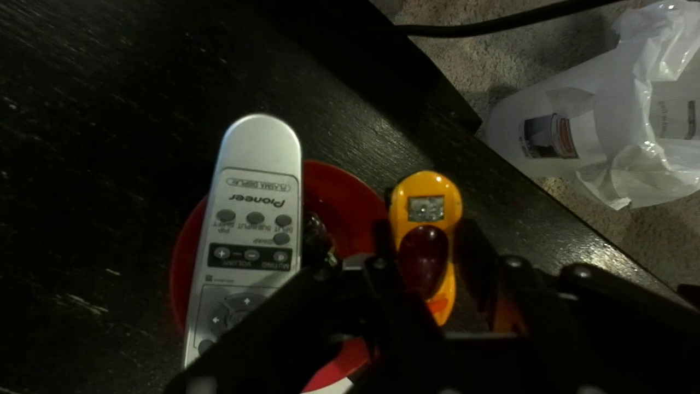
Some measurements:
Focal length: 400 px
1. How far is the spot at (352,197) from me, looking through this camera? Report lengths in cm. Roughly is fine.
Looks like 23 centimetres.
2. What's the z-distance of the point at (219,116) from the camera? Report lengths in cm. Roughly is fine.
24 centimetres.
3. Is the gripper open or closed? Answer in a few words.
It's hard to tell.
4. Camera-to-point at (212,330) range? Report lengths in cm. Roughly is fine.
17 centimetres, roughly.
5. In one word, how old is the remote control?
Unknown
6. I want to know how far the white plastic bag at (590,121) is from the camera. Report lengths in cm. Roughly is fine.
51 centimetres or so.
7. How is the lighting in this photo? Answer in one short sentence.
The scene is dimly lit, with much of it in dark shadow.
